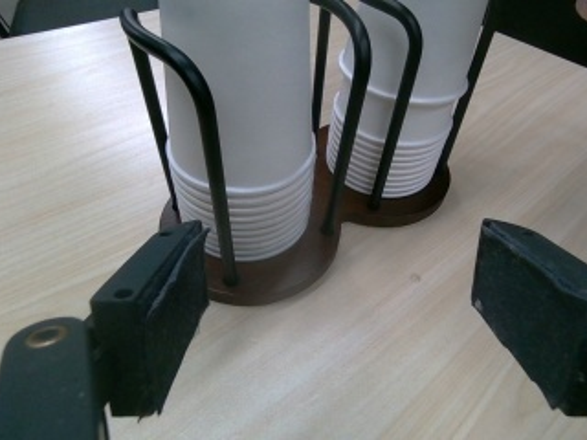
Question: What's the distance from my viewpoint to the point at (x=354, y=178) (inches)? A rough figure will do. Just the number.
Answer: 10

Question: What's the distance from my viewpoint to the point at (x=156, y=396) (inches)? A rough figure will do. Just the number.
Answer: 3

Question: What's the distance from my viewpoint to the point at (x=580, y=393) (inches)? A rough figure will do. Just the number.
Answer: 3

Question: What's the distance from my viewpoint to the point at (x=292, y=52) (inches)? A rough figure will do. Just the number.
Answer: 6

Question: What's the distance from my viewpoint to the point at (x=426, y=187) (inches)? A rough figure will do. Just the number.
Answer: 11

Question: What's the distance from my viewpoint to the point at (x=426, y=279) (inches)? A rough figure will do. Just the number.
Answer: 9

